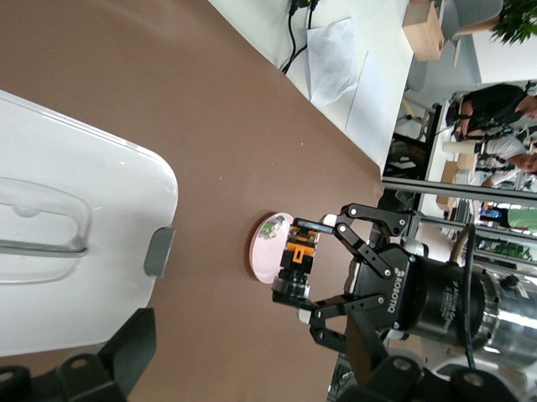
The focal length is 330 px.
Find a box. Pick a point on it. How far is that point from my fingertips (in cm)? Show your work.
Where the fingertips would meet: pixel (250, 327), depth: about 16.4 cm
Box: pixel (422, 29), depth: about 124.6 cm
Ahead = object depth - fingertip depth = 124.6 - 16.4 = 108.2 cm
Right of the fingertips: about 59.5 cm
Down from the fingertips: about -74.0 cm
Distance = sqrt(ahead^2 + right^2 + down^2) = sqrt(108.2^2 + 59.5^2 + (-74.0)^2) = 144.0 cm
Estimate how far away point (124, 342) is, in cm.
12.0
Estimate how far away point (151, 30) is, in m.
0.512
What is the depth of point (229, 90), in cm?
65.2
